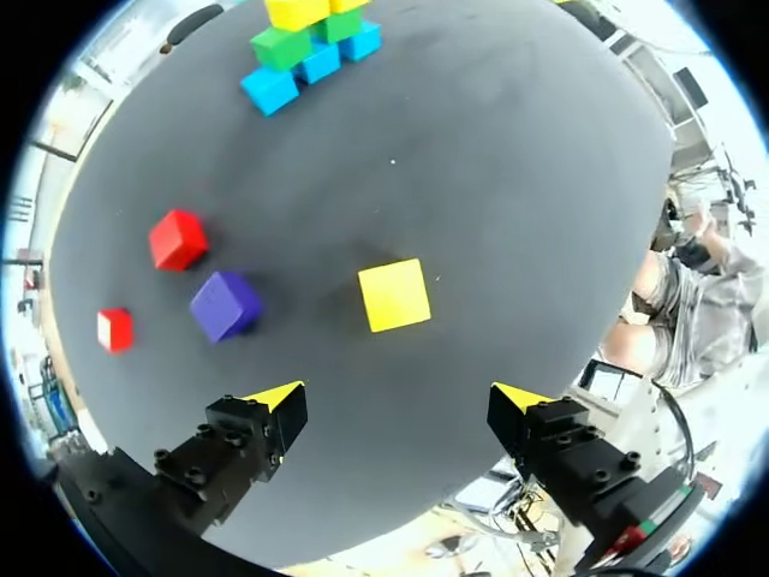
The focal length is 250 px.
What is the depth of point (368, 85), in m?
0.145
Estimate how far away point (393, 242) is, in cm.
15.0
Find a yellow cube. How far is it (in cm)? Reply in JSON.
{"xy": [393, 289], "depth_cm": 12.1}
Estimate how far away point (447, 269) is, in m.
0.153
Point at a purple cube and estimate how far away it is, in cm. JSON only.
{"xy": [225, 305], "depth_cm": 11.4}
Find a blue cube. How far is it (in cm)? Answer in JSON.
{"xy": [276, 93], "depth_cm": 12.3}
